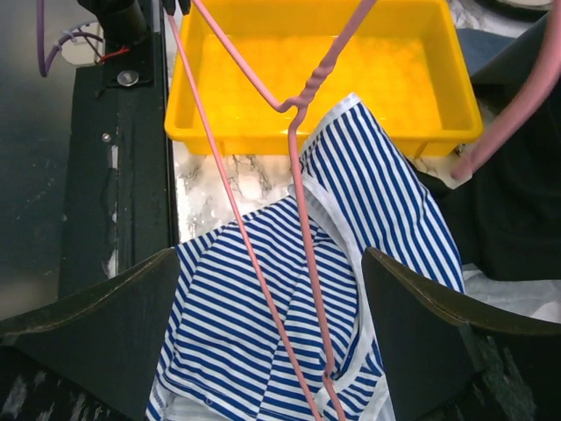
Question: How far should I advance the hand so its fingertips are level with the striped cloth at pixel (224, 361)?
a) 10 centimetres b) 3 centimetres c) 6 centimetres d) 2 centimetres
Answer: d

Question: How far should I advance the hand so its fingertips are level with the black garment at pixel (503, 215)?
a) 11 centimetres b) 18 centimetres
Answer: a

Question: Test item: indicate whether the striped cloth is located left or right of the gripper.
a) right b) left
Answer: b

